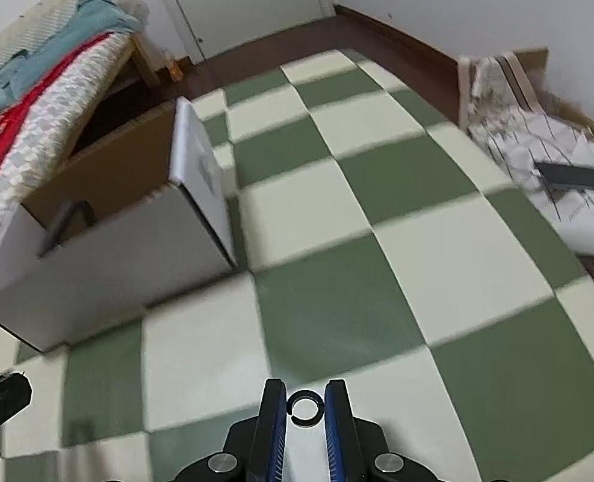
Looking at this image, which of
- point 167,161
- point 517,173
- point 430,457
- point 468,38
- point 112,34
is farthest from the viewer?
point 112,34

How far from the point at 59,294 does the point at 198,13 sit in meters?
2.141

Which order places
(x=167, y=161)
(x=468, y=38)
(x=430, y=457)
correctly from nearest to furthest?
(x=430, y=457) → (x=167, y=161) → (x=468, y=38)

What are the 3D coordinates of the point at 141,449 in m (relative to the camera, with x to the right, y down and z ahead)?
(-0.080, 0.102, 0.154)

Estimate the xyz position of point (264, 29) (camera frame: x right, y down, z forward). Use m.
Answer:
(-0.197, -1.286, 1.976)

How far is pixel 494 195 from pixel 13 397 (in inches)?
11.21

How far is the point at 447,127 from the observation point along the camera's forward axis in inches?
10.05

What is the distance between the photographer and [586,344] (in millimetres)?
128

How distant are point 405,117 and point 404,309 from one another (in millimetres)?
173

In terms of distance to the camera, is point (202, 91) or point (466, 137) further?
point (202, 91)

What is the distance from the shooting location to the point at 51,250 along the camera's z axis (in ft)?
0.722

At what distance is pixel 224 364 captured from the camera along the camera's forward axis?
175 millimetres

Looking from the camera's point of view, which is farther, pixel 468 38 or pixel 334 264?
pixel 468 38

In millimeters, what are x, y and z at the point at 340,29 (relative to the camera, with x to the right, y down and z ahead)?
(223, -1142, 1748)

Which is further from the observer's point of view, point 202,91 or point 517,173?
point 202,91

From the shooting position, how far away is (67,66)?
116.2 centimetres

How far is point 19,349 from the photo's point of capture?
232 mm

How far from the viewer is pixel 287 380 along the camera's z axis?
0.529ft

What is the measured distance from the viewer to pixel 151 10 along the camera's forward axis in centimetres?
169.1

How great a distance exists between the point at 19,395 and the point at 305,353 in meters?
0.147

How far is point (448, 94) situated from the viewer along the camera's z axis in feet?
3.556

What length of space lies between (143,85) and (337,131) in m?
2.168

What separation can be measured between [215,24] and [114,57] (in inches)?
34.46
